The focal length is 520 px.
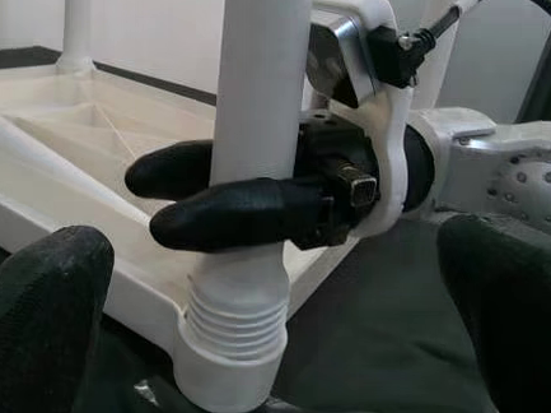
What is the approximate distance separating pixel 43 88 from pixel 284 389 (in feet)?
1.51

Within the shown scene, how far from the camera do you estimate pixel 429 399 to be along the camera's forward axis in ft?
1.04

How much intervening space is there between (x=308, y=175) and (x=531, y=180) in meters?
0.11

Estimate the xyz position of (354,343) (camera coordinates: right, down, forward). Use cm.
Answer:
(5.1, 8.9, 34.7)

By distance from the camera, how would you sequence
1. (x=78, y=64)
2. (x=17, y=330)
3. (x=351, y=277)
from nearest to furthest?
(x=17, y=330), (x=351, y=277), (x=78, y=64)

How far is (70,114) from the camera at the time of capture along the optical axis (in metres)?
0.55

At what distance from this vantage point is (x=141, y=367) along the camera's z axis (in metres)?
0.27

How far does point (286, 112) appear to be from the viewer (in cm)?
21.2

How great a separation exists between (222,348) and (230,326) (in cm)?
1.4

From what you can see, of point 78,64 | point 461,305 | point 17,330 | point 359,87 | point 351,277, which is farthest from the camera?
point 78,64

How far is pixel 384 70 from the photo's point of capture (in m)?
0.22

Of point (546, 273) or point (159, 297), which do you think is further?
point (159, 297)

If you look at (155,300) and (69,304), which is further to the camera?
(155,300)

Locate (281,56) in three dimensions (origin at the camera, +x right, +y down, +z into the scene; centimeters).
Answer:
(0.2, -5.8, 20.0)

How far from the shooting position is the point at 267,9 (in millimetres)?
190

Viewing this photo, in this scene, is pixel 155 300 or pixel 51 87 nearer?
pixel 155 300

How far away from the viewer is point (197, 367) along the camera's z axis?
0.26 m

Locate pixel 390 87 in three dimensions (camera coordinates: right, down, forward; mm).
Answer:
(49, -51, 225)

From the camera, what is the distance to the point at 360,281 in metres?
0.43

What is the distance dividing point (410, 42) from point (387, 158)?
55 millimetres

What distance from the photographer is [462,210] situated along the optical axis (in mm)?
283

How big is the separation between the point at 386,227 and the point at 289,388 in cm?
10.5

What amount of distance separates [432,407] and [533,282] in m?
0.26
